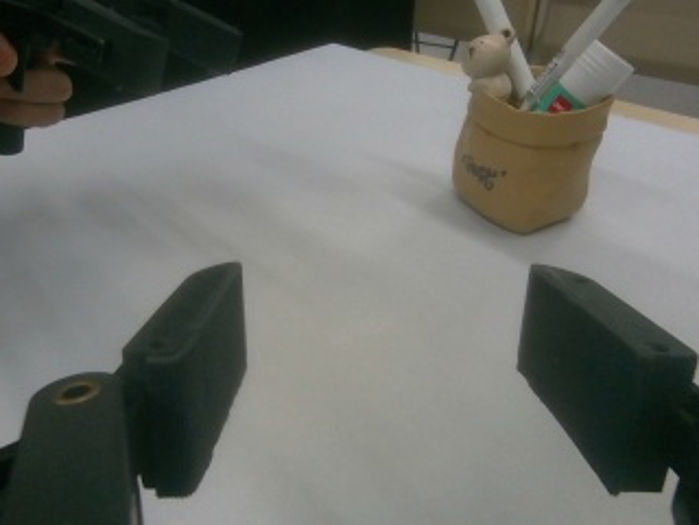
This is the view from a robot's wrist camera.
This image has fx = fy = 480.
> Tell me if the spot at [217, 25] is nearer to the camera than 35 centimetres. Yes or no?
yes
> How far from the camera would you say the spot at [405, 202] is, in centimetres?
Somewhere near 32.7 centimetres.
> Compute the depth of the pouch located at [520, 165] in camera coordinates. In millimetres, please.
The camera is 265 millimetres from the pouch located at [520, 165].
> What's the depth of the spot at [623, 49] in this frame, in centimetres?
Close to 139.7 centimetres.
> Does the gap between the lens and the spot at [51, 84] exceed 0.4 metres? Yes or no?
no
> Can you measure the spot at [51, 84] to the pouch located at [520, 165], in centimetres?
The distance is about 25.5 centimetres.
